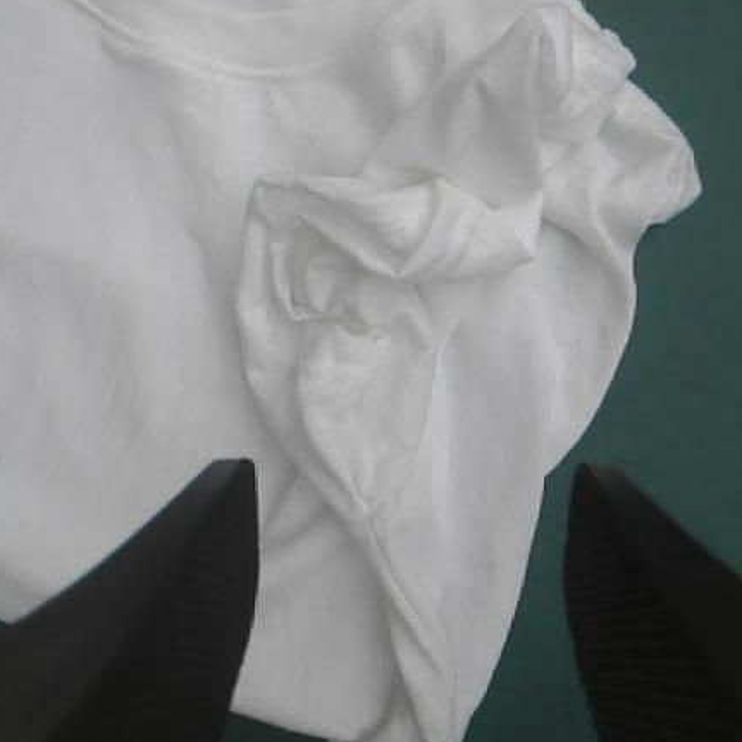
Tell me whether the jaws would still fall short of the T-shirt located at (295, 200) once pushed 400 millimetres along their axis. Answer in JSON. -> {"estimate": false}
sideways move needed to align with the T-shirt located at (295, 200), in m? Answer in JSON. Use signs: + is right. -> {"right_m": -0.037}
